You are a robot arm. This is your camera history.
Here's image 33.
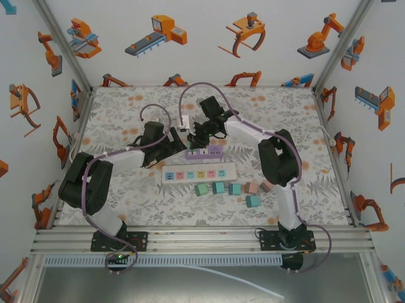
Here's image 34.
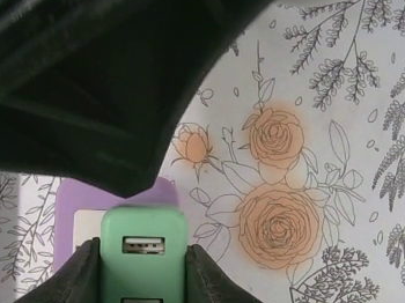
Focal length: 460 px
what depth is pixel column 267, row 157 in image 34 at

About 0.218 m.

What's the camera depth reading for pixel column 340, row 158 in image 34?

About 0.224 m.

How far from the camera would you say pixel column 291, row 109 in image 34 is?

About 0.222 m.

